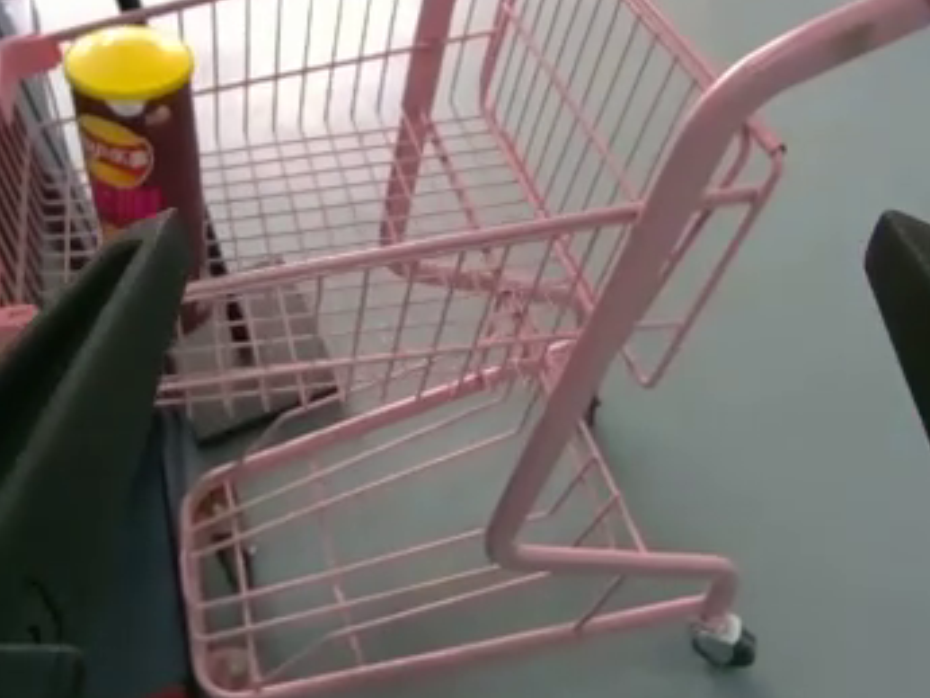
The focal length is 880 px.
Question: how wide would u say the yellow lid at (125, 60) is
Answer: 7.0 centimetres

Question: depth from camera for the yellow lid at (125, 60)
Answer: 49.6 centimetres

